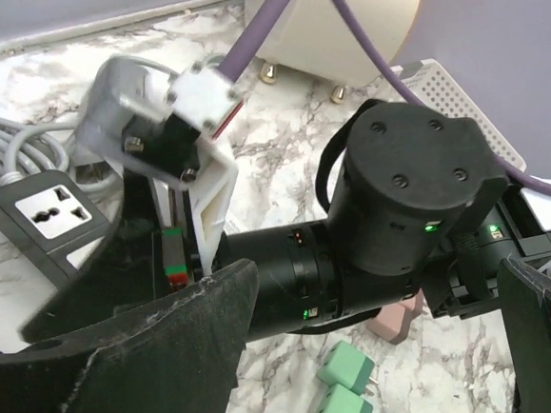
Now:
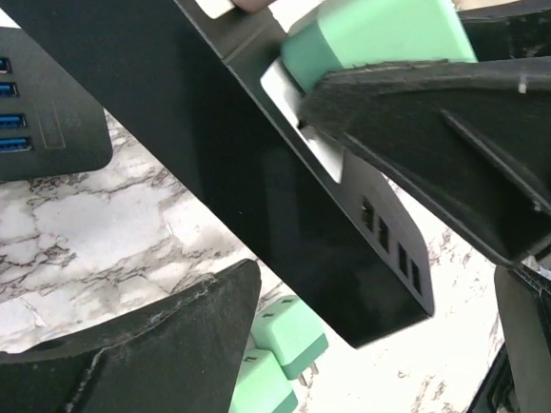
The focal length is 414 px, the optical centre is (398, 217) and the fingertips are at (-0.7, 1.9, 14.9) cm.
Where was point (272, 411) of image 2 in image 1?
out of view
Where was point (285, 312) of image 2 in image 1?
[335, 355]
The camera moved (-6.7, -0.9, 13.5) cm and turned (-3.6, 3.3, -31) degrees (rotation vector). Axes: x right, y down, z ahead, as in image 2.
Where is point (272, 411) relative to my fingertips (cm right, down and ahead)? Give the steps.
In image 1: out of view, so can't triangulate
Estimated depth ≈ 26.0 cm
Right of the camera = (x - centre x) * depth / focal length = (272 - 398) * 26.0 / 414 = -7.9 cm
Down from the camera = (y - centre y) * depth / focal length = (411 - 217) * 26.0 / 414 = 12.2 cm
Offset = (right, down, depth) - fingertips = (-7.9, 12.2, 26.0) - (-0.7, 1.9, 14.9) = (-7.2, 10.3, 11.1) cm
Is that point where the fingertips would close? no
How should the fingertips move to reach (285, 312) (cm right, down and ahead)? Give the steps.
In image 1: (335, 355)
Lens distortion: small
Corrected for the turn = (335, 355) rotated by (3.6, -3.3, 31) degrees = (257, 272)
Parallax in y = 272 - 312 = -40 px
Pixels from centre = 272 - 217 = 55 px
Depth = (focal length * move down - pixels from centre * move ahead) / parallax = (414 * (-0.9) - 55 * 13.5) / (-40) = (-372.6 - 742.5) / (-40) = -1115.1 / (-40) = 27.9 cm
Right of the camera = (x - centre x) * depth / focal length = (285 - 398) * 27.9 / 414 = -7.6 cm
Down from the camera = (y - centre y) * depth / focal length = (312 - 217) * 27.9 / 414 = 6.4 cm
Offset = (right, down, depth) - fingertips = (-7.6, 6.4, 27.9) - (-0.7, 1.9, 14.9) = (-6.9, 4.5, 13.0) cm
Is that point where the fingertips would close? no
